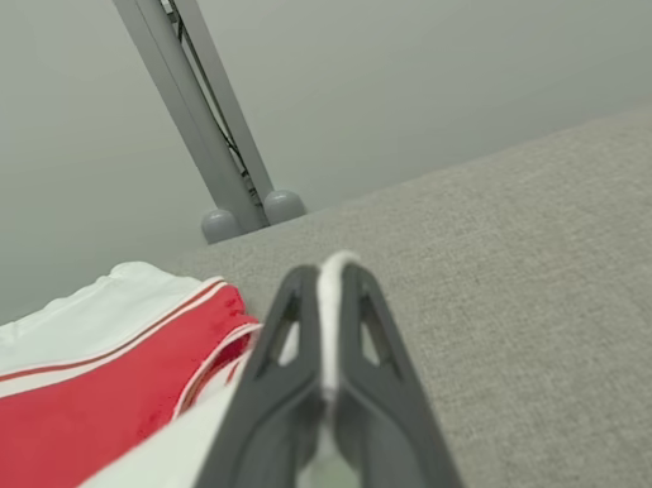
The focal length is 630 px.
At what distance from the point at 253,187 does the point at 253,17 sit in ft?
0.566

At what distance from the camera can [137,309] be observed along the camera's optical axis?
0.306 meters

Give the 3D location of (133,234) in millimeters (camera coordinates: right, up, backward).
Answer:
(-204, 11, -661)

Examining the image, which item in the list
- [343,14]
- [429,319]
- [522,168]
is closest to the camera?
[429,319]

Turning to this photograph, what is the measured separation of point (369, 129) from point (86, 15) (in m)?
0.275

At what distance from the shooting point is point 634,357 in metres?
0.191

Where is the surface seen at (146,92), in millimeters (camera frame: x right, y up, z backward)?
(-168, 142, -585)

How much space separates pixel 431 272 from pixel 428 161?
39.3 cm

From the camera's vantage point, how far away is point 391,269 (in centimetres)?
27.1

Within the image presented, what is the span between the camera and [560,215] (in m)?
0.265

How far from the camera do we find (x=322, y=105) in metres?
0.600

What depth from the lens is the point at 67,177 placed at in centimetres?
62.2

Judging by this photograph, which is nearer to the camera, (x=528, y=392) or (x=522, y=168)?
(x=528, y=392)

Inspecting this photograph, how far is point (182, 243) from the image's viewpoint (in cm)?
67.0

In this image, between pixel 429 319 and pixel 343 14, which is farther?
pixel 343 14

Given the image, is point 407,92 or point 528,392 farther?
point 407,92

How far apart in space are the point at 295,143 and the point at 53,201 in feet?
0.830

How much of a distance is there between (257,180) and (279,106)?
82 mm

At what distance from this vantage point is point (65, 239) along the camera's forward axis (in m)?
0.660

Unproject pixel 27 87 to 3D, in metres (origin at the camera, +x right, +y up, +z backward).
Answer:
(-0.275, 0.144, -0.575)

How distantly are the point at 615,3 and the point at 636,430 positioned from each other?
1.630ft

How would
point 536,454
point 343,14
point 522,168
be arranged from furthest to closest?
point 343,14 > point 522,168 > point 536,454

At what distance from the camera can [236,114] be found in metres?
0.602
